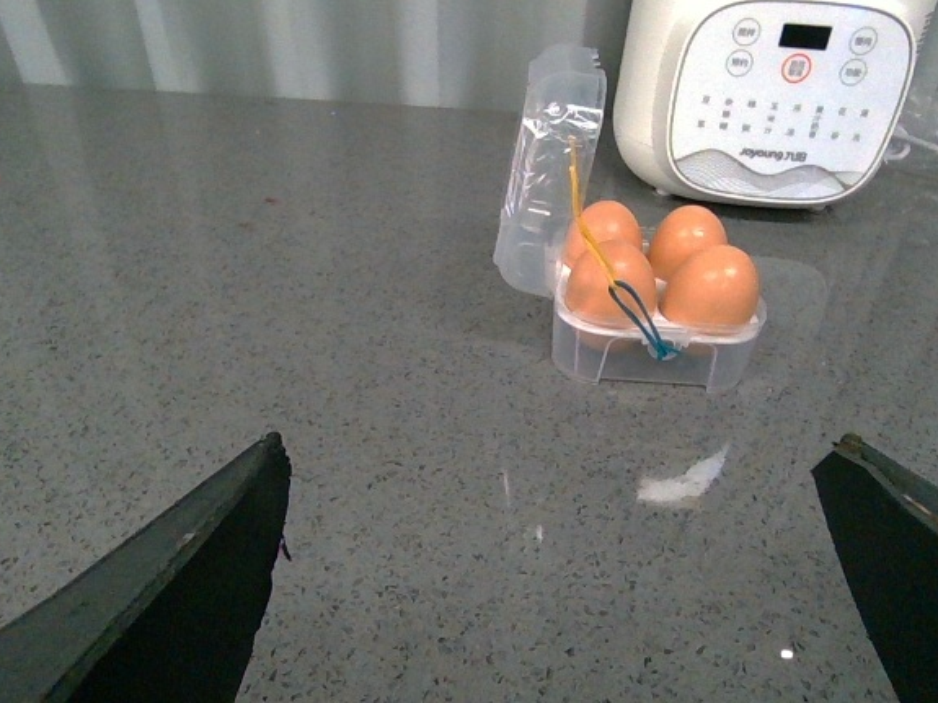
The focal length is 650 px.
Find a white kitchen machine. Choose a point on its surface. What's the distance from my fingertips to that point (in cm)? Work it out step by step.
Where the fingertips would meet: pixel (552, 459), depth ≈ 10.2 cm
White kitchen machine: pixel (777, 33), depth ≈ 41.9 cm
Forward = object depth - fingertip depth = 41.9 - 10.2 = 31.7 cm
Right of the fingertips ≈ 17.4 cm
Down from the fingertips ≈ -20.8 cm
Distance = √(forward² + right² + down²) = √(31.7² + 17.4² + (-20.8)²) = 41.7 cm
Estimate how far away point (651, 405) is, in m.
0.307
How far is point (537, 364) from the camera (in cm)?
33.0
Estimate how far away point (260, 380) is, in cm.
30.8
